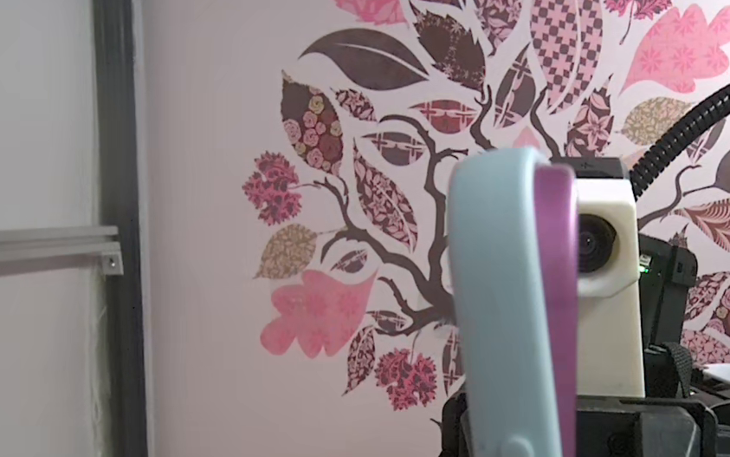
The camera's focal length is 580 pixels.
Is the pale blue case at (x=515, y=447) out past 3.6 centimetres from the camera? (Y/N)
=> Y
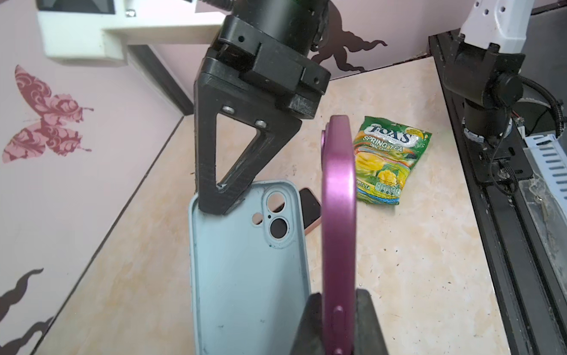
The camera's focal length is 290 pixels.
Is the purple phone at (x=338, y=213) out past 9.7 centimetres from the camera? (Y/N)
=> N
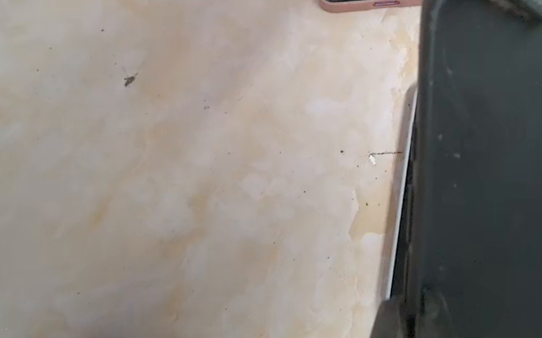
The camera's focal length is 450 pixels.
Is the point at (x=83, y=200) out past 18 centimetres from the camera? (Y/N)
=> Y
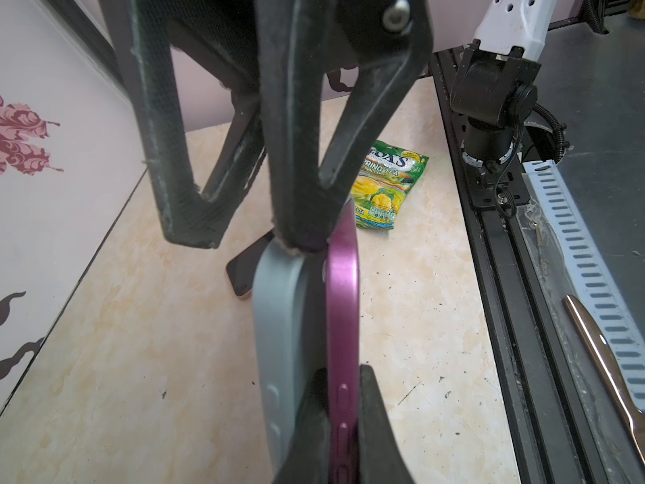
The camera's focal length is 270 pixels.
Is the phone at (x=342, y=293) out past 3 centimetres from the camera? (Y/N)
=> Y
